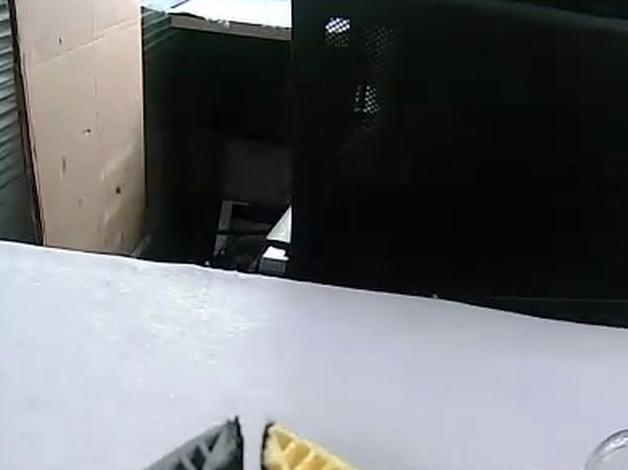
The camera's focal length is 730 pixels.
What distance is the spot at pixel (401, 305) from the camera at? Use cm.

Depth: 50.5cm.

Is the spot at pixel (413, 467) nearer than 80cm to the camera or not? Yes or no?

Yes.

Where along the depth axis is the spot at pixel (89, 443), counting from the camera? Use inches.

13.8in.

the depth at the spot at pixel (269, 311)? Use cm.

47.8cm or so.

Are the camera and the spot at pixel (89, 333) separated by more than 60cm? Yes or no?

No.

